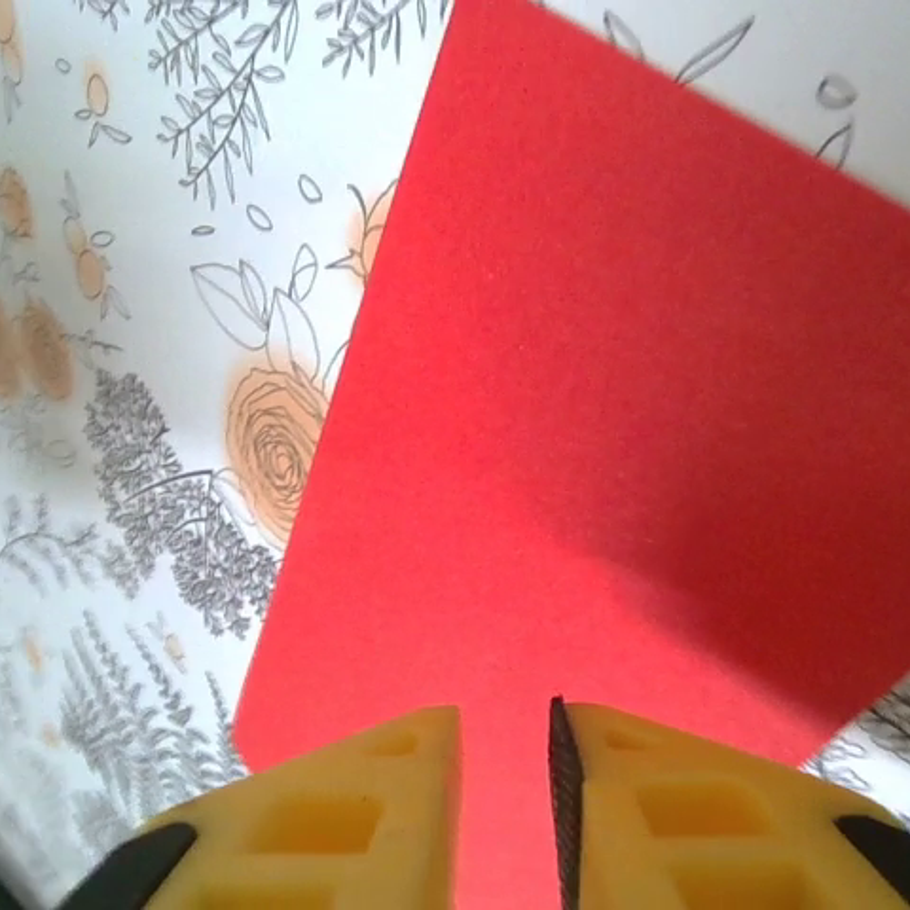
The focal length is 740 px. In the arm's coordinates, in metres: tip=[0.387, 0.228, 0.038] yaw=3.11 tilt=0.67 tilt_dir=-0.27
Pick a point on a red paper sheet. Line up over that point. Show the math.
Red paper sheet: at (696, 435)
Spot straight below the gripper: (611, 648)
Error right in the picture ≈ 0.012 m
Error up in the picture ≈ 0.035 m
Picture right, in the arm's axes = (cos(yaw), sin(yaw)) = (cos(3.11), sin(3.11)) = (-1.000, 0.032)
Picture up, in the arm's axes = (-sin(yaw), cos(yaw)) = (-0.032, -1.000)
Move = error right × picture right + error up × picture up = 0.012 × (-1.000, 0.032) + 0.035 × (-0.032, -1.000) = (-0.013, -0.035) m
New position = tip + move = (0.387, 0.228) + (-0.013, -0.035) = (0.374, 0.193) m
Distance to move = √((-0.013)² + (-0.035)²) = 0.037 m
Lined up before moving (within 0.02 m)? 0.037 ≥ 0.02, so no
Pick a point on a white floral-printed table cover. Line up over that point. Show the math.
White floral-printed table cover: at (141, 188)
Spot straight below the gripper: (611, 648)
Error right in the picture ≈ -0.113 m
Error up in the picture ≈ 0.071 m
Picture right, in the arm's axes = (cos(yaw), sin(yaw)) = (cos(3.11), sin(3.11)) = (-1.000, 0.032)
Picture up, in the arm's axes = (-sin(yaw), cos(yaw)) = (-0.032, -1.000)
Move = error right × picture right + error up × picture up = -0.113 × (-1.000, 0.032) + 0.071 × (-0.032, -1.000) = (0.111, -0.075) m
New position = tip + move = (0.387, 0.228) + (0.111, -0.075) = (0.498, 0.153) m
Distance to move = √(0.111² + (-0.075)²) = 0.134 m
Lined up before moving (within 0.02 m)? 0.134 ≥ 0.02, so no
